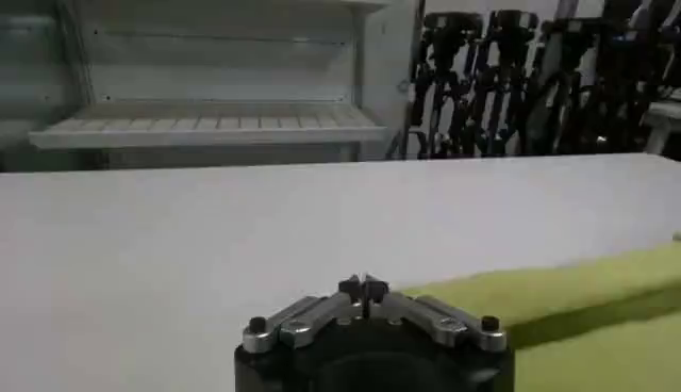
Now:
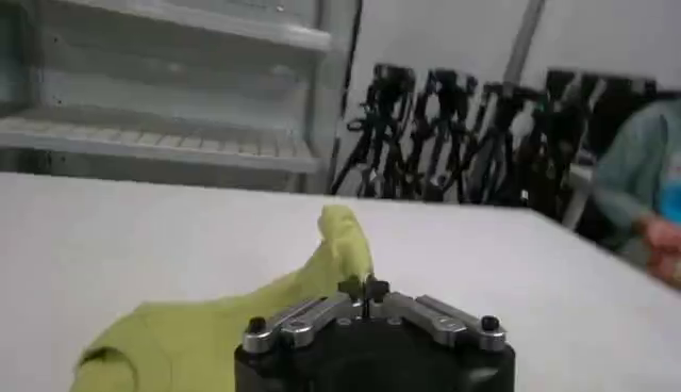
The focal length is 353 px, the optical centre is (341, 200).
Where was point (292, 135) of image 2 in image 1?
[343, 103]
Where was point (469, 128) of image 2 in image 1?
[528, 74]
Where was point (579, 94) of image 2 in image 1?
[650, 19]
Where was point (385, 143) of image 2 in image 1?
[450, 99]
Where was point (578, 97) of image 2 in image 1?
[649, 22]
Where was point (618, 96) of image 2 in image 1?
out of view
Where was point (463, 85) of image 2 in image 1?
[526, 26]
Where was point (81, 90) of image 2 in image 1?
[127, 82]
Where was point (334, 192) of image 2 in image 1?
[392, 157]
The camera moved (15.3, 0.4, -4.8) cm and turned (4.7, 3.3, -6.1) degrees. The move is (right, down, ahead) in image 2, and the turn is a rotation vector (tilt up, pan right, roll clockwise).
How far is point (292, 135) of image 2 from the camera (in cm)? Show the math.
Match in image 1: (343, 103)
Lens distortion: small
Corrected for the turn = (343, 103) rotated by (-4.7, -3.3, 6.1) degrees = (331, 133)
Shift in x = 331 - 292 = 39 px
Pixels from centre = 331 - 341 = -10 px
Depth = (focal length × move right - pixels from centre × move ahead) / shift = (353 × 15.3 - (-10) × (-4.8)) / 39 = (5400.9 - 48) / 39 = 5352.9 / 39 = 137.3 cm
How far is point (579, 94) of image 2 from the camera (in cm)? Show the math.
Match in image 1: (650, 19)
Lens distortion: small
Corrected for the turn = (650, 19) rotated by (-4.7, -3.3, 6.1) degrees = (621, 91)
Shift in x = 621 - 579 = 42 px
Pixels from centre = 621 - 341 = 280 px
Depth = (focal length × move right - pixels from centre × move ahead) / shift = (353 × 15.3 - 280 × (-4.8)) / 42 = (5400.9 - (-1344)) / 42 = 6744.9 / 42 = 160.6 cm
